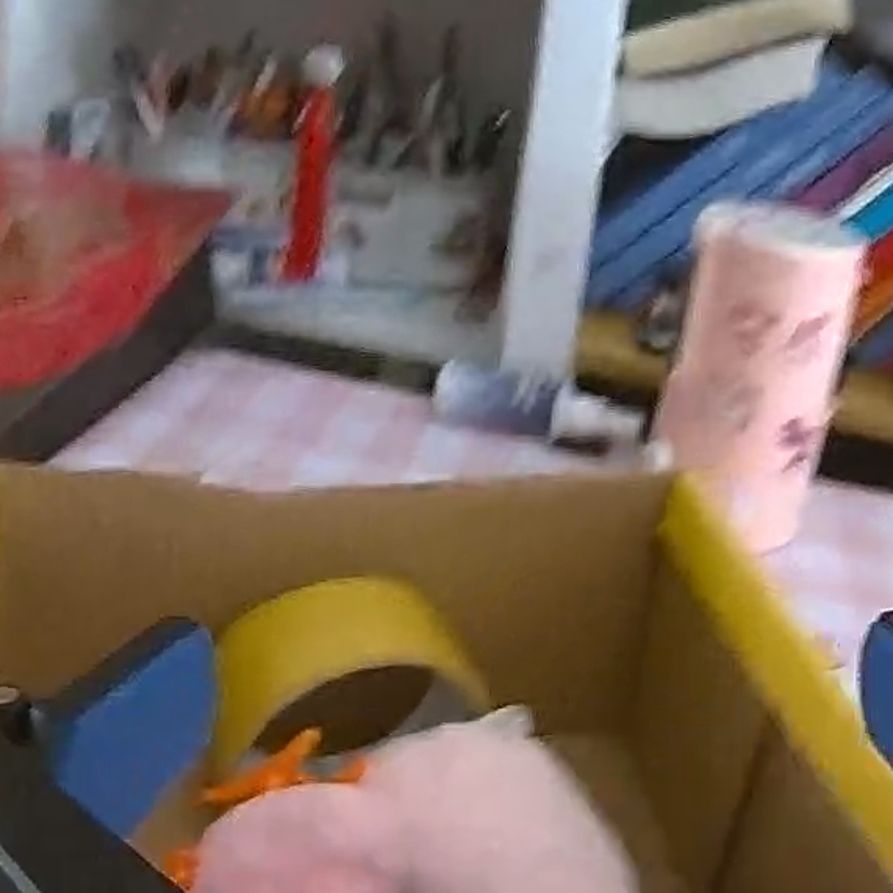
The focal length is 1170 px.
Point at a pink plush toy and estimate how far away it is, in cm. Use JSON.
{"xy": [465, 840], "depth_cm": 28.5}
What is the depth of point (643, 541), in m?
0.398
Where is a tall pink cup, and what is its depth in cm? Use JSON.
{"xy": [778, 276], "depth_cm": 52.5}
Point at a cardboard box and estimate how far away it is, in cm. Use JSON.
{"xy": [613, 607], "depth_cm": 40.4}
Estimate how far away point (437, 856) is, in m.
0.281
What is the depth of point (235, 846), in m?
0.259
